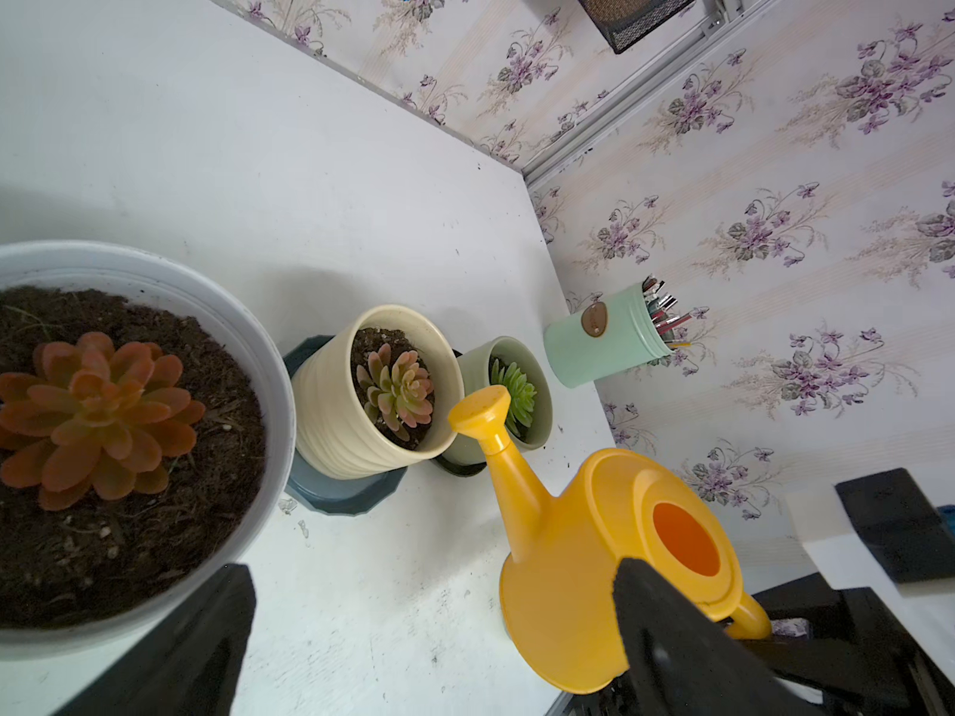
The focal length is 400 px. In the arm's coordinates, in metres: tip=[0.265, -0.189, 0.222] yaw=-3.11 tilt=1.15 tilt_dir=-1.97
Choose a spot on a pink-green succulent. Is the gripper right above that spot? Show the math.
Pink-green succulent: at (397, 397)
Going straight down, the gripper lands at: (186, 587)
Gap right in the image ≈ 0.080 m
Gap up in the image ≈ 0.108 m
Image right, in the arm's axes = (cos(yaw), sin(yaw)) = (cos(-3.11), sin(-3.11)) = (-1.000, -0.032)
Image up, in the arm's axes = (-sin(yaw), cos(yaw)) = (0.032, -1.000)
Move = gap right · image right + gap up · image up = 0.080 · (-1.000, -0.032) + 0.108 · (0.032, -1.000) = (-0.077, -0.111) m
Target = tip + move = (0.265, -0.189) + (-0.077, -0.111) = (0.188, -0.300) m
Distance to move = √((-0.077)² + (-0.111)²) = 0.135 m
Lined up (within 0.02 m)? 0.135 ≥ 0.02, so no
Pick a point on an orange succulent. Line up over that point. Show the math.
Orange succulent: at (89, 415)
Going straight down, the gripper lands at: (186, 587)
Gap right in the image ≈ -0.073 m
Gap up in the image ≈ 0.048 m
Image right, in the arm's axes = (cos(yaw), sin(yaw)) = (cos(-3.11), sin(-3.11)) = (-1.000, -0.032)
Image up, in the arm's axes = (-sin(yaw), cos(yaw)) = (0.032, -1.000)
Move = gap right · image right + gap up · image up = -0.073 · (-1.000, -0.032) + 0.048 · (0.032, -1.000) = (0.075, -0.046) m
Target = tip + move = (0.265, -0.189) + (0.075, -0.046) = (0.340, -0.235) m
Distance to move = √(0.075² + (-0.046)²) = 0.088 m
Lined up already (within 0.02 m)? 0.088 ≥ 0.02, so no
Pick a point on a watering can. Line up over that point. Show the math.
Watering can: at (572, 559)
Going straight down, the gripper lands at: (186, 587)
Gap right in the image ≈ 0.146 m
Gap up in the image ≈ 0.011 m
Image right, in the arm's axes = (cos(yaw), sin(yaw)) = (cos(-3.11), sin(-3.11)) = (-1.000, -0.032)
Image up, in the arm's axes = (-sin(yaw), cos(yaw)) = (0.032, -1.000)
Move = gap right · image right + gap up · image up = 0.146 · (-1.000, -0.032) + 0.011 · (0.032, -1.000) = (-0.146, -0.016) m
Target = tip + move = (0.265, -0.189) + (-0.146, -0.016) = (0.119, -0.205) m
Distance to move = √((-0.146)² + (-0.016)²) = 0.147 m
Lined up already (within 0.02 m)? 0.147 ≥ 0.02, so no
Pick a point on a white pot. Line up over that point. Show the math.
White pot: at (256, 347)
Going straight down, the gripper lands at: (186, 587)
Gap right in the image ≈ -0.024 m (measured parallel to the ground, though from here the point appears right of the landing spot)
Gap up in the image ≈ 0.092 m
Image right, in the arm's axes = (cos(yaw), sin(yaw)) = (cos(-3.11), sin(-3.11)) = (-1.000, -0.032)
Image up, in the arm's axes = (-sin(yaw), cos(yaw)) = (0.032, -1.000)
Move = gap right · image right + gap up · image up = -0.024 · (-1.000, -0.032) + 0.092 · (0.032, -1.000) = (0.027, -0.091) m
Target = tip + move = (0.265, -0.189) + (0.027, -0.091) = (0.292, -0.280) m
Distance to move = √(0.027² + (-0.091)²) = 0.095 m
Lined up already (within 0.02 m)? 0.095 ≥ 0.02, so no
